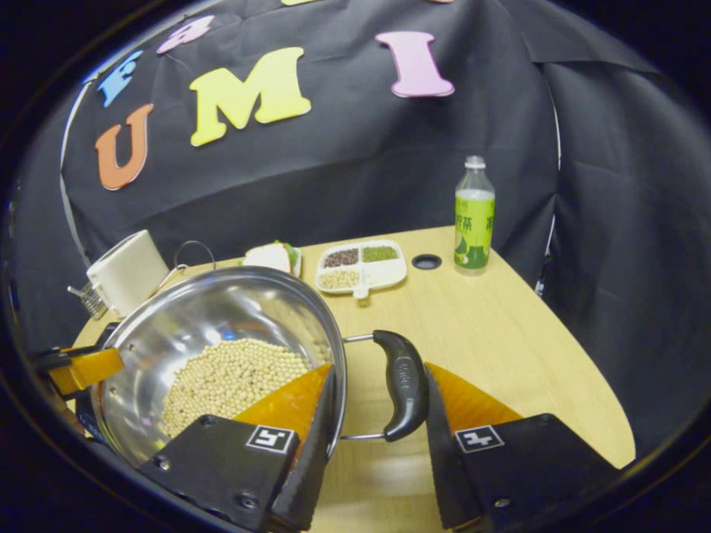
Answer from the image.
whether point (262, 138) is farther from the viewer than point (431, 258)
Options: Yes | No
Yes
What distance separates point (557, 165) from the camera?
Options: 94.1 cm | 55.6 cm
55.6 cm
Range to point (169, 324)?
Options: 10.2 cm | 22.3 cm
22.3 cm
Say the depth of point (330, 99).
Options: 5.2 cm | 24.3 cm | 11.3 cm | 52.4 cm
52.4 cm
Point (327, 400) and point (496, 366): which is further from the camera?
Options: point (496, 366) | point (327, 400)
point (496, 366)
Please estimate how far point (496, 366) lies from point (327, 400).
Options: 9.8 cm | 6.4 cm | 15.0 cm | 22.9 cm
22.9 cm
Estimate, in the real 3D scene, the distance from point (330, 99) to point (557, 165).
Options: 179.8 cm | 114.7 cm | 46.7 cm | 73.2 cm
73.2 cm
